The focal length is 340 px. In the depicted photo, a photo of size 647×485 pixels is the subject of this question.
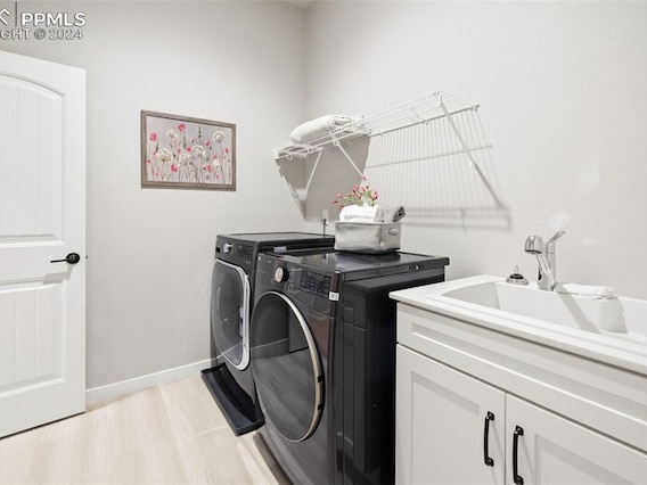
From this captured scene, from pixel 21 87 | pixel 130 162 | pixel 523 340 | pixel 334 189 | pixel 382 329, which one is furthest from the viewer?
pixel 334 189

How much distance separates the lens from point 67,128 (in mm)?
1811

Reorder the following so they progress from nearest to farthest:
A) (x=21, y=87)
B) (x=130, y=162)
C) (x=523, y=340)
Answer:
(x=523, y=340)
(x=21, y=87)
(x=130, y=162)

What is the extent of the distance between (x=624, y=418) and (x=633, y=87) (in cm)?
108

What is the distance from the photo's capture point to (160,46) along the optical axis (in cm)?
218

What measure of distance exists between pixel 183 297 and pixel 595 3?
255 centimetres

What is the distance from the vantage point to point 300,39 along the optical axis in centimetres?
283

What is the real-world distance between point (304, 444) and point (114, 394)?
4.91ft

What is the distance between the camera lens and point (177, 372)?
2.34m

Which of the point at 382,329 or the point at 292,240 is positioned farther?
the point at 292,240

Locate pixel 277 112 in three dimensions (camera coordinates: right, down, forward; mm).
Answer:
(-376, -1049, 2729)

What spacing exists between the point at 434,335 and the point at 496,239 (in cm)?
73

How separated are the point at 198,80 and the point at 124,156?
0.75 metres

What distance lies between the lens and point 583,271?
4.32 feet

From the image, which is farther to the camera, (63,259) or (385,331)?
(63,259)

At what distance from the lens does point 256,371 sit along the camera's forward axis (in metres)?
1.63

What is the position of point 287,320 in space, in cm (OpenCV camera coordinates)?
(-15, 33, 144)

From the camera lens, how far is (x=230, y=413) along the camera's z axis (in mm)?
1877

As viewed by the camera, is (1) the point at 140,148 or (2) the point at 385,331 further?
(1) the point at 140,148

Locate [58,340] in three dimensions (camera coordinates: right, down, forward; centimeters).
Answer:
(-149, 56, 185)

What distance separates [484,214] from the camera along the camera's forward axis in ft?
5.32

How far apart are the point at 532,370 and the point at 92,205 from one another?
2.28 meters

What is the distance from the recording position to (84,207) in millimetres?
1897
